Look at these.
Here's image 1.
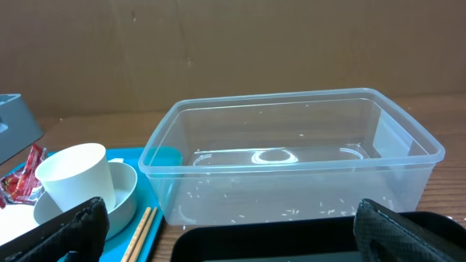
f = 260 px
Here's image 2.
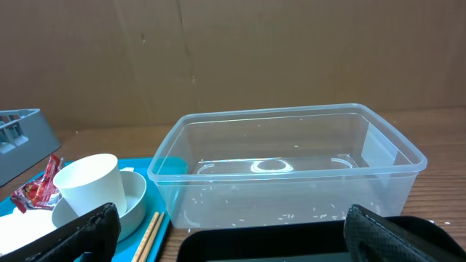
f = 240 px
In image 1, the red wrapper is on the left.
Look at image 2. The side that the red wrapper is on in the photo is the left.
